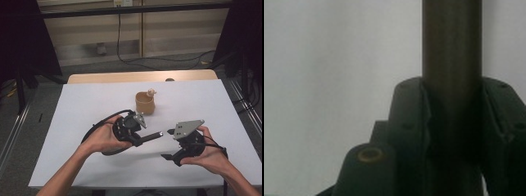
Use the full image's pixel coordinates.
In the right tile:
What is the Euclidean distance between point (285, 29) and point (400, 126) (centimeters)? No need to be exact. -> Around 15 cm.
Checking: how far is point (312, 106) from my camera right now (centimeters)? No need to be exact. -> Around 19 cm.
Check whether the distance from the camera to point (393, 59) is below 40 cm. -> Yes.
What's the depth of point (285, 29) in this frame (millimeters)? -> Around 196 mm.
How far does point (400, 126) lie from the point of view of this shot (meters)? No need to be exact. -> Around 0.07 m.
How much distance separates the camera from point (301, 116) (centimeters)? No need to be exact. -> Around 19 cm.
